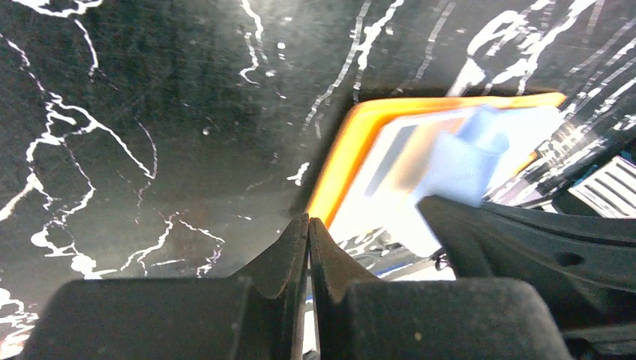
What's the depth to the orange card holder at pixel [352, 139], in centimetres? 13.7 centimetres.
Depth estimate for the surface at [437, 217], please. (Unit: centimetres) It's roughly 17.7 centimetres from the lens.
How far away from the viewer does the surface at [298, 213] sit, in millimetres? It's 182 millimetres away.
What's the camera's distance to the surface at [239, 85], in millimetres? Roughly 98 millimetres from the viewpoint.
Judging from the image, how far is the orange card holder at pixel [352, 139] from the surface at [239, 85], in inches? Around 2.2 inches.
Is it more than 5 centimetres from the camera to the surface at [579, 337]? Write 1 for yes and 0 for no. 1
